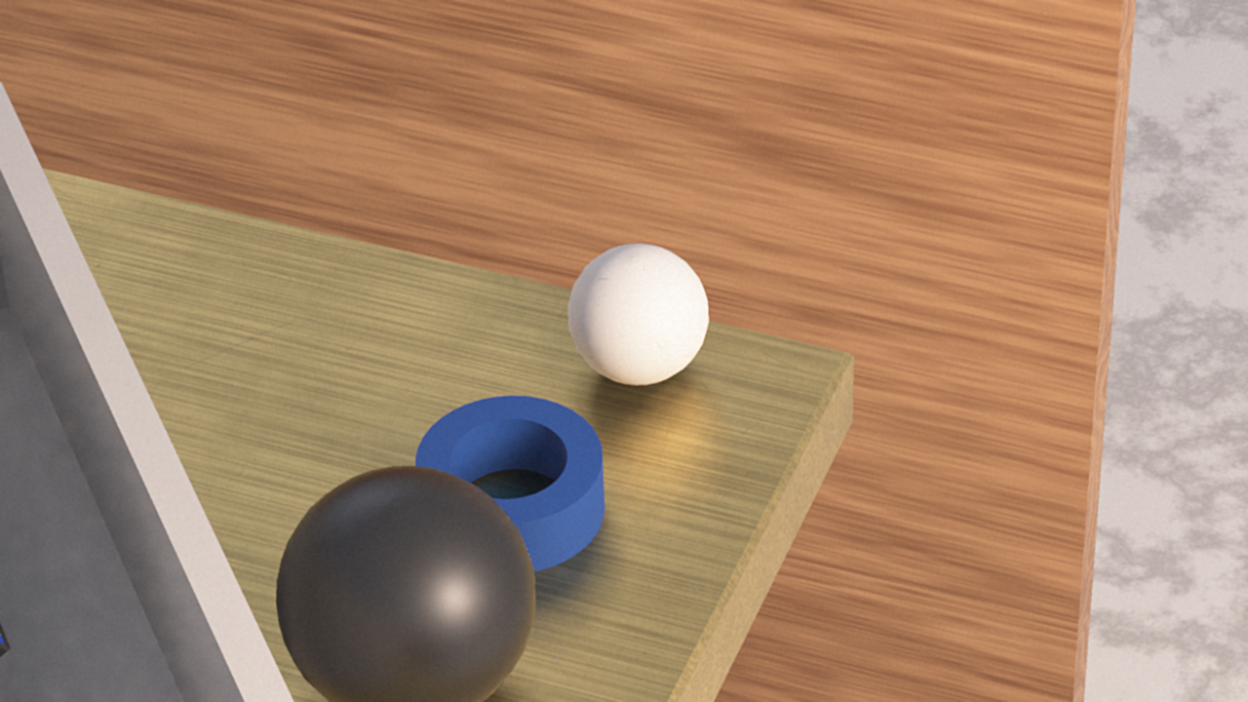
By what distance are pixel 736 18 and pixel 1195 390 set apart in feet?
2.331

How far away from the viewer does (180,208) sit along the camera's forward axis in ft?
3.773

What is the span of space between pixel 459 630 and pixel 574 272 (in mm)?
555

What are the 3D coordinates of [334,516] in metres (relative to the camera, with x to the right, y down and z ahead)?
(-0.073, 0.042, 0.957)

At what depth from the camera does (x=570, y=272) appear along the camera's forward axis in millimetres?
1494

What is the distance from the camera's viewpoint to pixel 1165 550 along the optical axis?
1.935 meters

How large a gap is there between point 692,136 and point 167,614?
0.492 metres

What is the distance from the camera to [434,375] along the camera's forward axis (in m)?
1.090

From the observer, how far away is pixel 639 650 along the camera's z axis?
1.006 metres

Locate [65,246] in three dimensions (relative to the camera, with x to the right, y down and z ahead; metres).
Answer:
(-0.150, -0.028, 1.021)

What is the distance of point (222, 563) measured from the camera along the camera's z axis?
928 mm

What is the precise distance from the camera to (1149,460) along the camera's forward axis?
1.985 m

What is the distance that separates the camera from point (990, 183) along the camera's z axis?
1386mm

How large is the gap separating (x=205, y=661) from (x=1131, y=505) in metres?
1.087

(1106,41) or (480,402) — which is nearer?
(480,402)

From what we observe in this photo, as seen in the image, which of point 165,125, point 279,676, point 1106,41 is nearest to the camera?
point 279,676

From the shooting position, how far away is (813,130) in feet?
4.596

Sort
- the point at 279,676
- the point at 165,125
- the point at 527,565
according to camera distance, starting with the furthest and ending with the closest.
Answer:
1. the point at 165,125
2. the point at 527,565
3. the point at 279,676

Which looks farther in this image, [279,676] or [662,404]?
[662,404]

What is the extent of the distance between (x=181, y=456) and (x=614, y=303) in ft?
0.424

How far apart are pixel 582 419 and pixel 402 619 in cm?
12.1

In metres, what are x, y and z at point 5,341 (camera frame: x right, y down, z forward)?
(-0.179, -0.003, 1.102)

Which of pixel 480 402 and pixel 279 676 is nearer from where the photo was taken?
pixel 279 676
